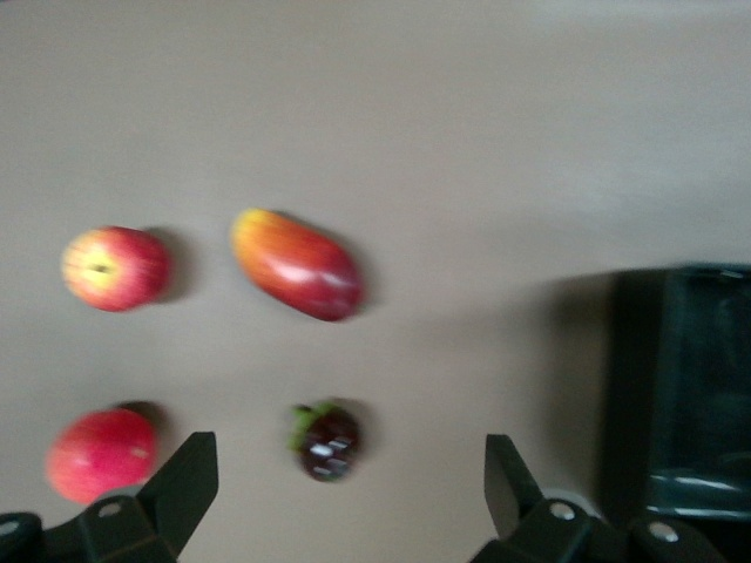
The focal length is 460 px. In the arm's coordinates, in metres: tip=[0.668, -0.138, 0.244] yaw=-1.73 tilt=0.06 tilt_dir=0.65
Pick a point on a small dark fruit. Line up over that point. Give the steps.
Small dark fruit: at (327, 440)
Where the gripper would land: (379, 342)
Offset right in the image ≈ -0.041 m
Offset up in the image ≈ -0.072 m
Image right, in the arm's axes = (cos(yaw), sin(yaw)) = (cos(-1.73), sin(-1.73)) = (-0.159, -0.987)
Image up, in the arm's axes = (-sin(yaw), cos(yaw)) = (0.987, -0.159)
Move = offset right × image right + offset up × image up = -0.041 × (-0.159, -0.987) + (-0.072) × (0.987, -0.159) = (-0.065, 0.052) m
Goal = tip + move = (0.668, -0.138) + (-0.065, 0.052) = (0.603, -0.086) m
Distance to move = √((-0.065)² + 0.052²) = 0.083 m
Lined up before the move (within 0.02 m)? 0.083 ≥ 0.02, so no
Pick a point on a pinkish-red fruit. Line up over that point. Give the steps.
Pinkish-red fruit: at (102, 453)
Where the gripper would land: (379, 342)
Offset right in the image ≈ -0.223 m
Offset up in the image ≈ -0.079 m
Image right, in the arm's axes = (cos(yaw), sin(yaw)) = (cos(-1.73), sin(-1.73)) = (-0.159, -0.987)
Image up, in the arm's axes = (-sin(yaw), cos(yaw)) = (0.987, -0.159)
Move = offset right × image right + offset up × image up = -0.223 × (-0.159, -0.987) + (-0.079) × (0.987, -0.159) = (-0.043, 0.233) m
Goal = tip + move = (0.668, -0.138) + (-0.043, 0.233) = (0.625, 0.095) m
Distance to move = √((-0.043)² + 0.233²) = 0.237 m
Lined up before the move (within 0.02 m)? 0.237 ≥ 0.02, so no
